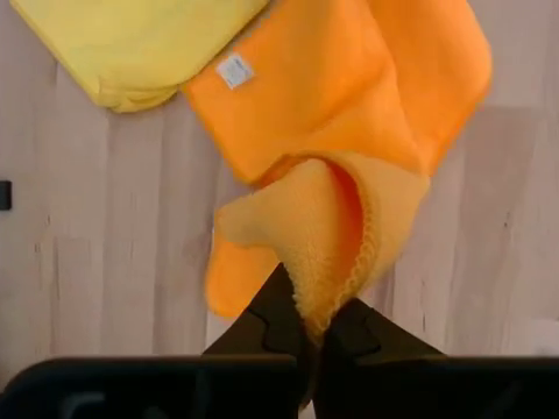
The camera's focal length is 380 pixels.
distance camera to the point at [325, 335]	7cm.
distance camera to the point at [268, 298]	8cm.
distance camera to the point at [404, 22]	26cm.
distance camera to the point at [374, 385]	5cm.
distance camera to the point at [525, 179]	28cm.
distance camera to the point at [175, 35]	29cm.
